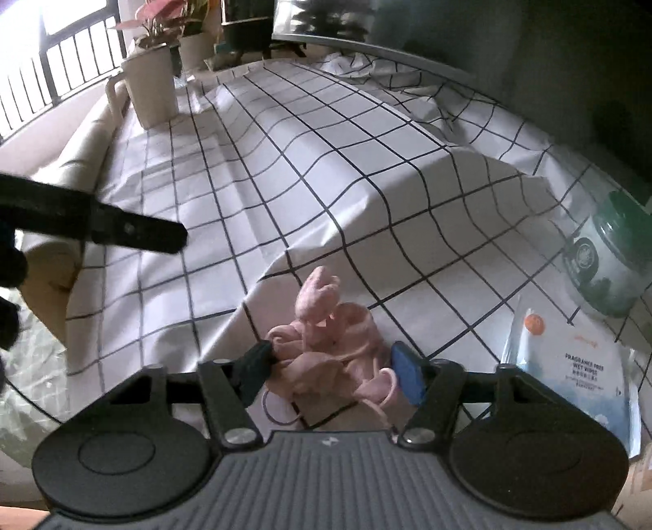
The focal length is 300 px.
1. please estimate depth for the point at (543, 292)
19.2 cm
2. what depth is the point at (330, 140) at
25.4 cm
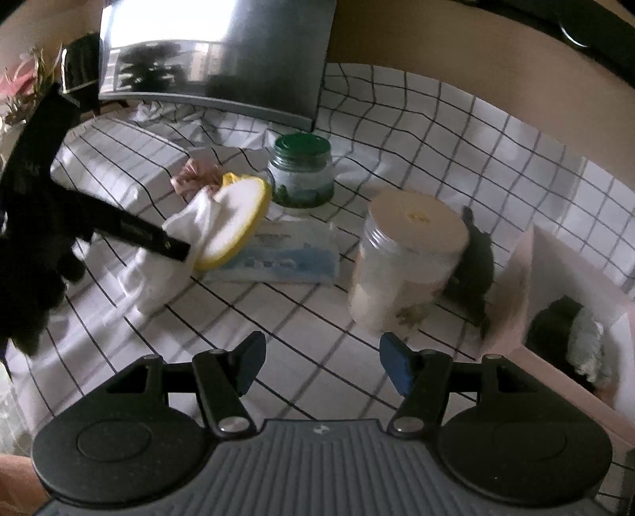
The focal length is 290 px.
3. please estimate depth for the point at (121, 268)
26.3 cm
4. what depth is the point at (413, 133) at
36.0 cm
